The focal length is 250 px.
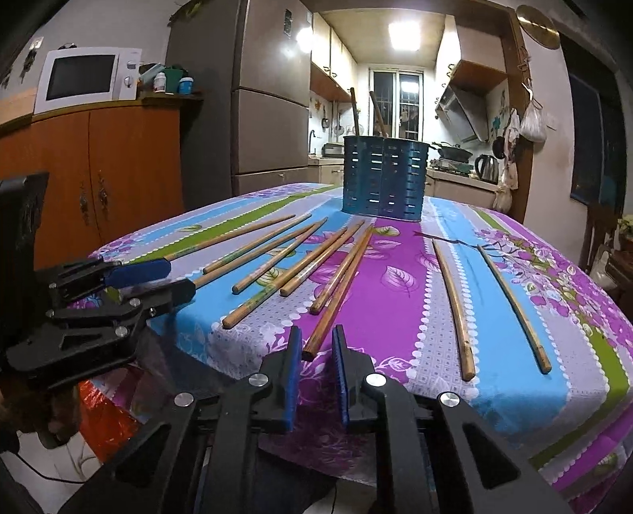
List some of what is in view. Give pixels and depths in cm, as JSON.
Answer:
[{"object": "tall fridge", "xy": [272, 96], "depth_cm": 88.8}]

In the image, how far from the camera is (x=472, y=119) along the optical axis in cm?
158.2

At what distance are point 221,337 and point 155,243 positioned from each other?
232mm

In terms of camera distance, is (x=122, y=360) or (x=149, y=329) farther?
(x=149, y=329)

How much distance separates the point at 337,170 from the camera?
203.7cm

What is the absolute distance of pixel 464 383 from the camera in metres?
0.10

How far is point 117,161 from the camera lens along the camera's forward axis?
1.893 feet

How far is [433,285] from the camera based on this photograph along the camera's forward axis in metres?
0.20

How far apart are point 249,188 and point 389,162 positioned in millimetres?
679

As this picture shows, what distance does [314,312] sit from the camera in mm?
157

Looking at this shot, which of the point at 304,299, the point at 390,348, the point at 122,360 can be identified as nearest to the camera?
the point at 122,360

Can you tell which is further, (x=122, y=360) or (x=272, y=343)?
(x=272, y=343)

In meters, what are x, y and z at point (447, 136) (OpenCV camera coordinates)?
(1.764, -1.646, 2.691)

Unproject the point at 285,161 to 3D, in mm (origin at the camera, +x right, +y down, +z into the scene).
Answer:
(-147, -455, 1107)

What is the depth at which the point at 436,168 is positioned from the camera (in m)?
1.90

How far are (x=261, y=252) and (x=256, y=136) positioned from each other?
81.6 cm

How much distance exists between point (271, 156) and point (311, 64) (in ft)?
4.40

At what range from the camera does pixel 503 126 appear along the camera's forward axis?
1.23 meters
